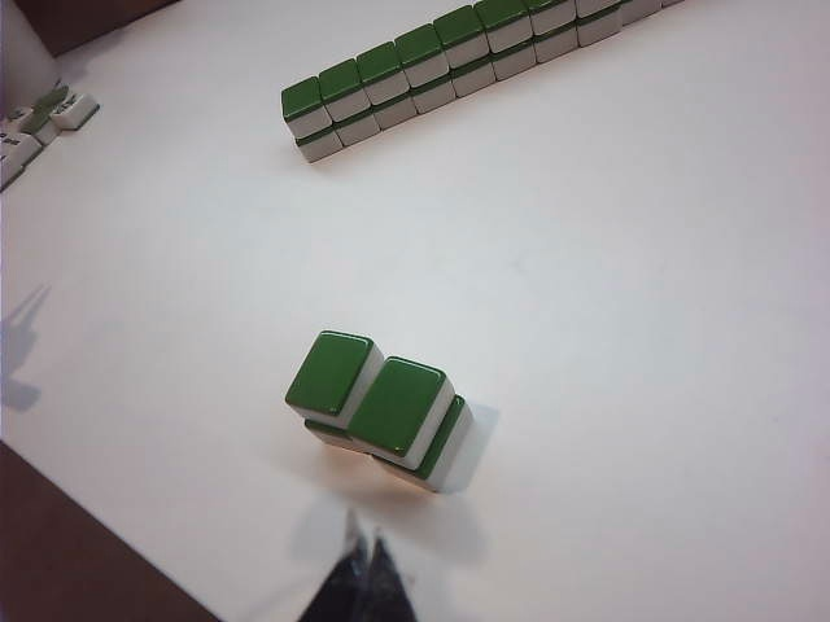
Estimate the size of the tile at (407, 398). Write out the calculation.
Physical span ~ 4.5 cm
Edge pixels: (379, 456), (424, 365)
Apparent span = sqrt((424 - 379)**2 + (456 - 365)**2) = 102 px
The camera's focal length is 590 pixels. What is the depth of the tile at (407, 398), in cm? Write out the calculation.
Depth = focal length * physical span / apparent span = 590 * 4.5 / 102 = 26.0 cm
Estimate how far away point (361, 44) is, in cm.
57.1
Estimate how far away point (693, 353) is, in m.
0.279
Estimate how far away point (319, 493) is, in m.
0.303
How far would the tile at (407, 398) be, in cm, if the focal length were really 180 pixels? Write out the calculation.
Depth = focal length * physical span / apparent span = 180 * 4.5 / 102 = 7.9 cm
